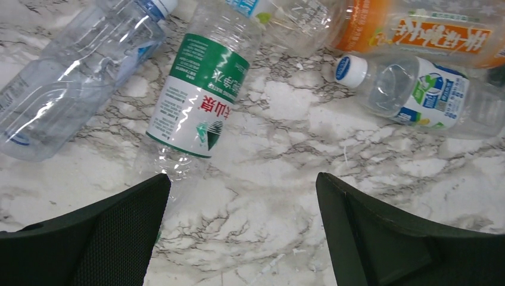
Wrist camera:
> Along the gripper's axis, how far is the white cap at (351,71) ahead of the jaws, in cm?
13.6
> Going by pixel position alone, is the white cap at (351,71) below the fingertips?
no
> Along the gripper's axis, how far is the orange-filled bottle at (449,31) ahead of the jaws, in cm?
14.7
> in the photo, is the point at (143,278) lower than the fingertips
yes
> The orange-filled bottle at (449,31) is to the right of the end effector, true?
yes
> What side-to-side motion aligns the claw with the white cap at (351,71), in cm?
right by 10.3
